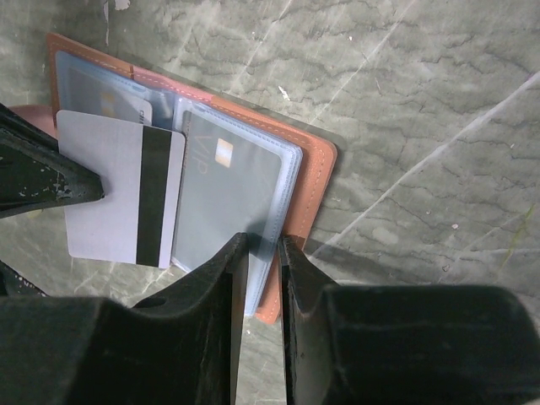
In this picture, how far from the camera is point [237, 225]?
Answer:
Looks like 0.152 m.
which one is more distant point [106, 248] or point [476, 178]
Answer:
I'd go with point [106, 248].
What's the distance to point [472, 79] from the camera position?
Answer:
Around 0.101 m.
Which of these two is further from the camera: point [247, 254], point [407, 137]?
Answer:
It would be point [247, 254].
Length of the straight line joining point [472, 79] and point [407, 137]?
Answer:
They're about 0.025 m apart.
How far does point [450, 44] lie from the point of view of this shot?
Answer:
It's about 0.100 m away.
Distance between point [106, 248] and point [450, 44] please
Answer:
About 0.181 m, straight-line.
